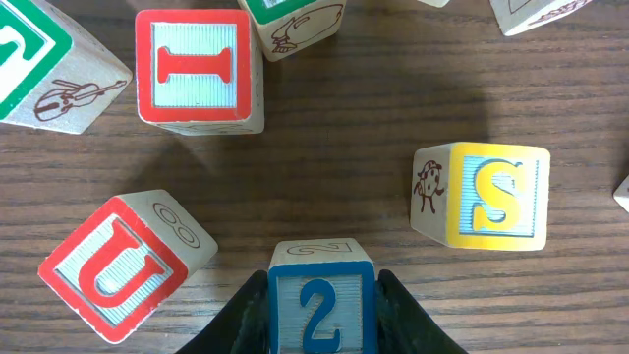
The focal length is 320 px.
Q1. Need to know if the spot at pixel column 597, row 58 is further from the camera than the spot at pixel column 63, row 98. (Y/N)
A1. Y

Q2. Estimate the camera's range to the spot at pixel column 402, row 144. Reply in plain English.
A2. 11.8 cm.

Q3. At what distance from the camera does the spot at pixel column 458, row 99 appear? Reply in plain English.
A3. I'd say 11.9 cm.

